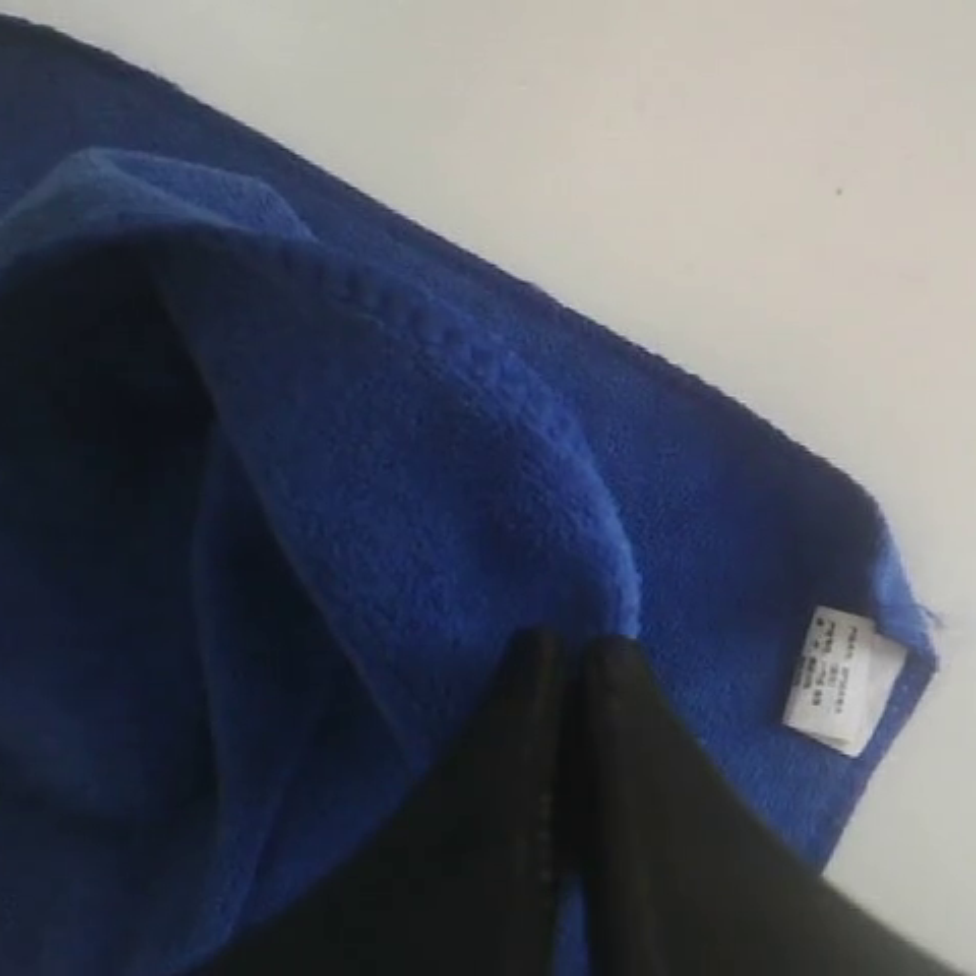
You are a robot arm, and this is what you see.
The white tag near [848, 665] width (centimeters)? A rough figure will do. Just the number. 2
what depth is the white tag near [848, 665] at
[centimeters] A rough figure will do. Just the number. 21
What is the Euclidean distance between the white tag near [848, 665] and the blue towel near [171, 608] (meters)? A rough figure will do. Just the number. 0.14
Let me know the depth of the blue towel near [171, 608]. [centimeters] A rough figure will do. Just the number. 20
